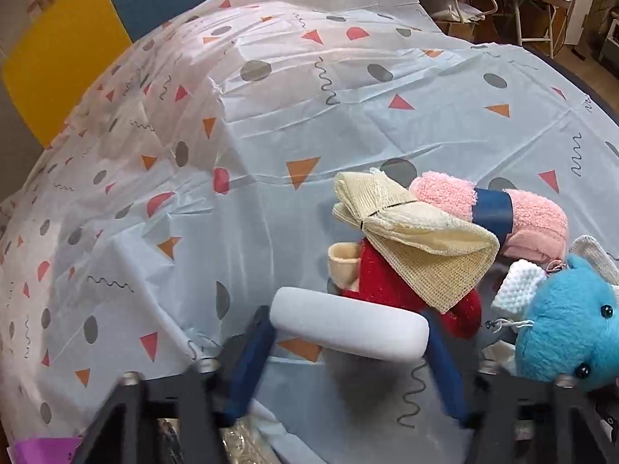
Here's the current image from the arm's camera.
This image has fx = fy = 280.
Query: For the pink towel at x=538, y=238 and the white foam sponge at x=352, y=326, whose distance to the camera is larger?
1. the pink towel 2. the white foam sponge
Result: 1
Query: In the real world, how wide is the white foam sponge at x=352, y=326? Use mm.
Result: 19 millimetres
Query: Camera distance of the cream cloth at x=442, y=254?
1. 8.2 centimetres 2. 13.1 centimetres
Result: 2
